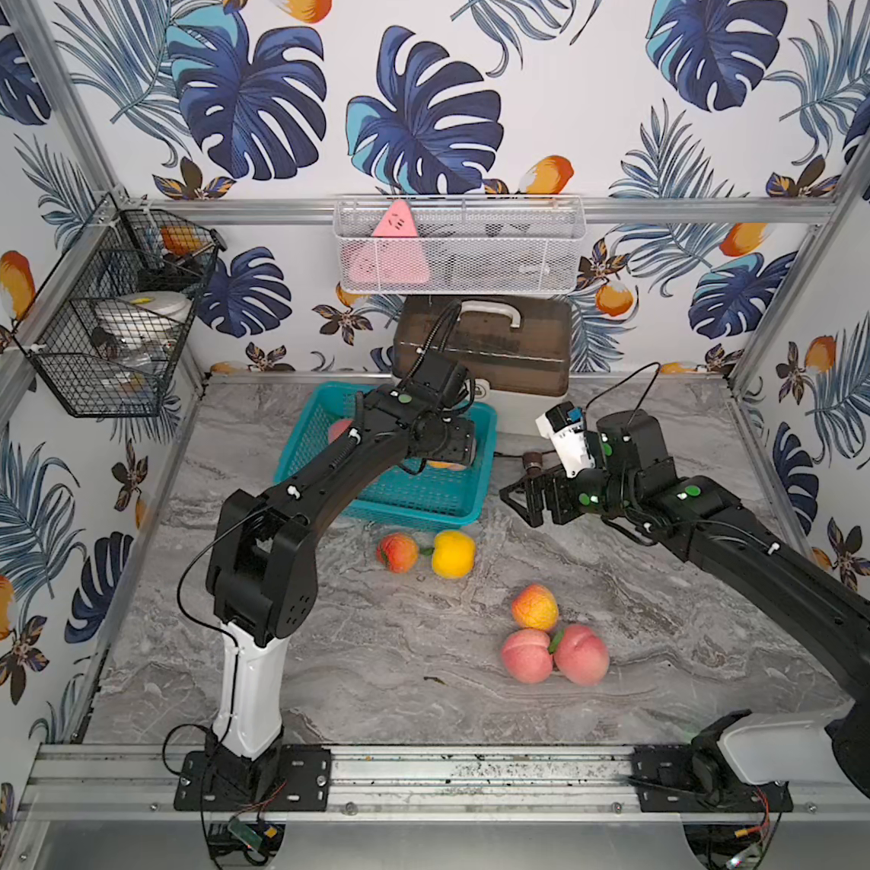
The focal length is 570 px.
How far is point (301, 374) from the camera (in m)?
1.294
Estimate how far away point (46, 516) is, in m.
0.799
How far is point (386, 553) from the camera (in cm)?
91.5
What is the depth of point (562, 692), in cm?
83.4
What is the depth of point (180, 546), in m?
0.983
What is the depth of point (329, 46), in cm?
78.5
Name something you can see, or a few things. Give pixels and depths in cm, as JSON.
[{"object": "orange yellow peach", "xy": [535, 607], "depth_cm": 85.5}, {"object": "pink peach", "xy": [581, 656], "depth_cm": 80.0}, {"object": "pink triangle item", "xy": [393, 255], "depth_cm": 90.5}, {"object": "white bowl in basket", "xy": [148, 323], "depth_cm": 81.6}, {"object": "aluminium base rail", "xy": [71, 779], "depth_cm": 77.6}, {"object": "small red orange peach", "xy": [397, 552], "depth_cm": 91.1}]
